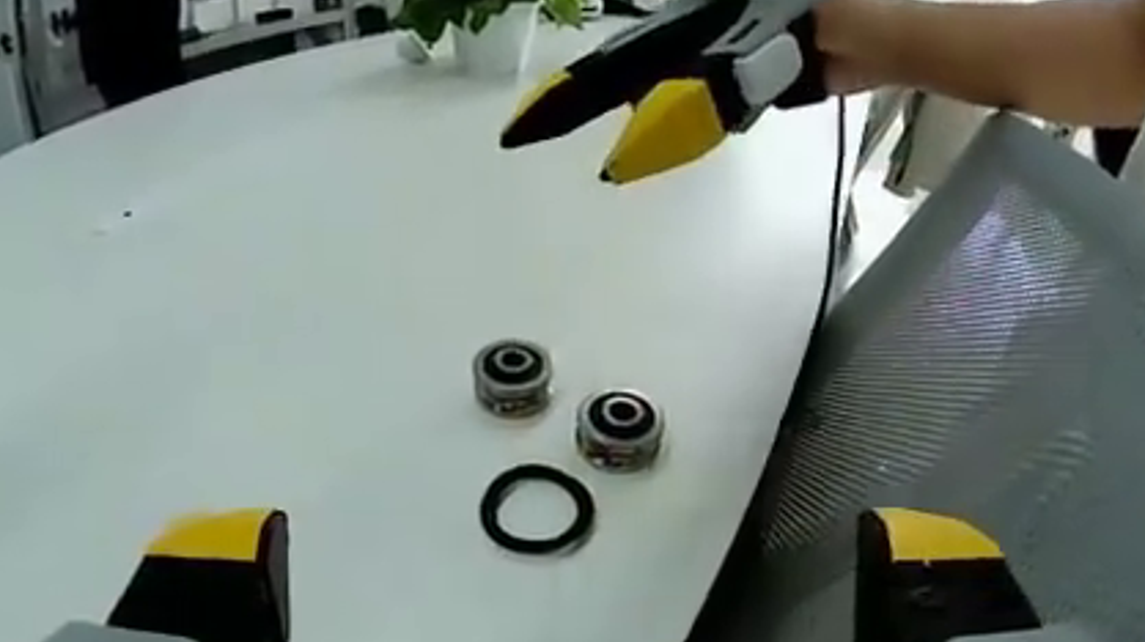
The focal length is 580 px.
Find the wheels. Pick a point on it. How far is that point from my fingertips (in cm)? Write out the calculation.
Where the fingertips would meet: at (611, 525), depth ≈ 11.6 cm
Wheels: at (514, 377), depth ≈ 28.5 cm
Forward = object depth - fingertip depth = 28.5 - 11.6 = 16.9 cm
Right of the fingertips ≈ -4.4 cm
Down from the fingertips ≈ 0.3 cm
Distance = sqrt(forward^2 + right^2 + down^2) = sqrt(16.9^2 + (-4.4)^2 + 0.3^2) = 17.5 cm
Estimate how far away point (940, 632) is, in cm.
6.1
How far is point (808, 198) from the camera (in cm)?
56.4
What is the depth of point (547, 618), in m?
0.190
